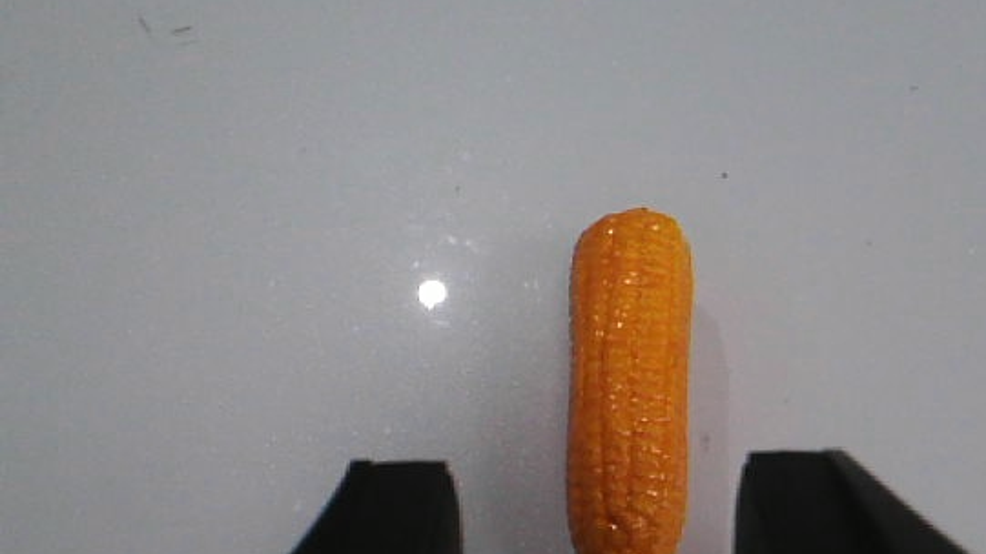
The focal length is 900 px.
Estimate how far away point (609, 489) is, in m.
0.26
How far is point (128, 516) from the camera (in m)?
0.32
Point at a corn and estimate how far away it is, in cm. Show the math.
Location: (633, 403)
Endpoints: (570, 407), (688, 410)
Span in pixels = sqrt((688 - 570)^2 + (410 - 407)^2) = 118 px
Actual span ≈ 3.7 cm
Depth = focal length * actual span / span in pixels = 900 * 3.7 / 118 = 28.2 cm
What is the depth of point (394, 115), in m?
0.41
